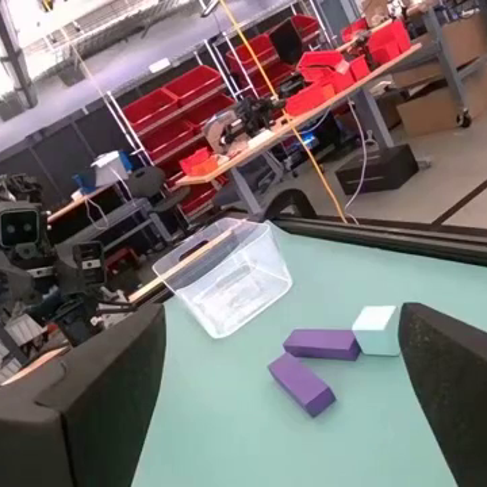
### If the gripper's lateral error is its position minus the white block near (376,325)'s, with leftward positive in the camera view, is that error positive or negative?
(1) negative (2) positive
(2)

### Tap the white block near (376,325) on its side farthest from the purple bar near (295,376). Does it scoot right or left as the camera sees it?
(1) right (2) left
(2)

